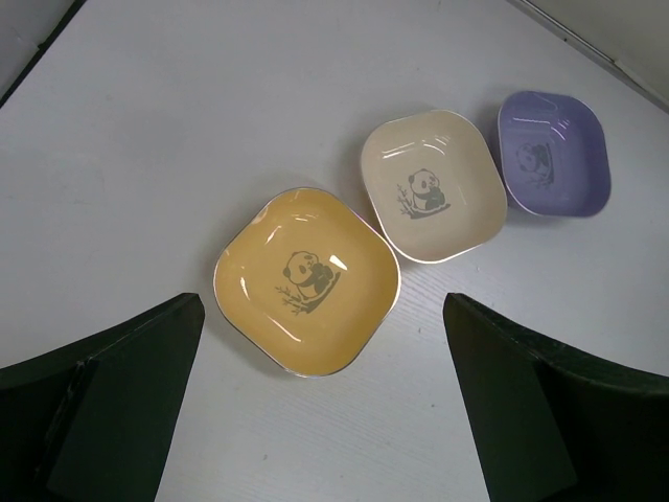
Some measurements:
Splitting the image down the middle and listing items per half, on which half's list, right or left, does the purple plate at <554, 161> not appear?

left

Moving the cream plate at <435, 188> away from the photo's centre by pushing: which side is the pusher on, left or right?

left

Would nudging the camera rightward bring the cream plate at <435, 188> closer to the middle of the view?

yes

